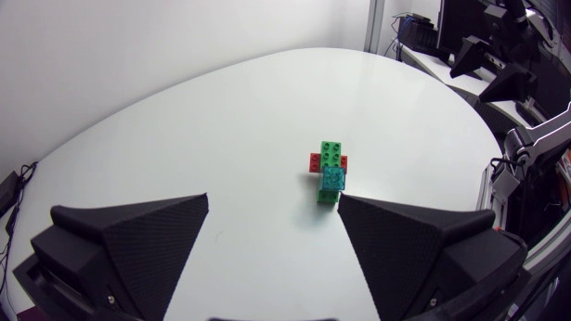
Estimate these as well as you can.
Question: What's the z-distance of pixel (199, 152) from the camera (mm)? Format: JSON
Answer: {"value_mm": 397}

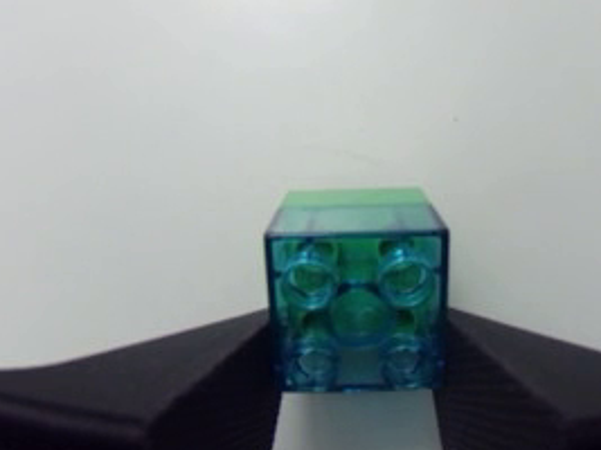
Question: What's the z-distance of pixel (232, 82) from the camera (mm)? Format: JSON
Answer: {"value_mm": 134}

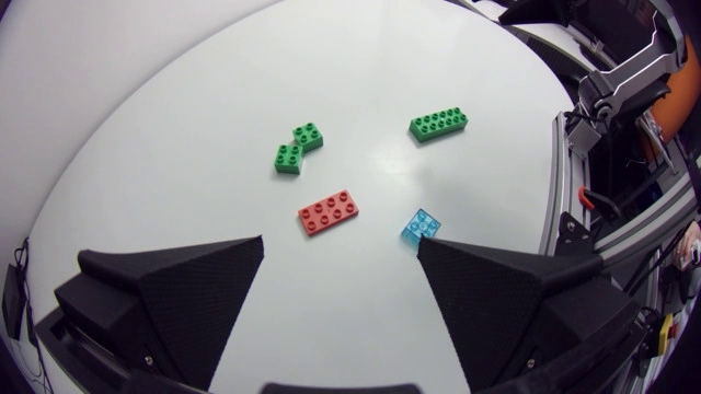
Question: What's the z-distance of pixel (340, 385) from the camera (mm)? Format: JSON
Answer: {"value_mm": 187}

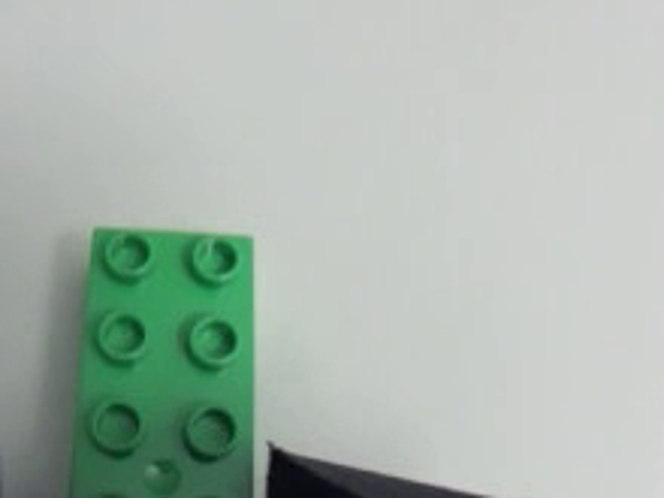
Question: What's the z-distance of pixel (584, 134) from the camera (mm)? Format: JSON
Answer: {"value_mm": 201}

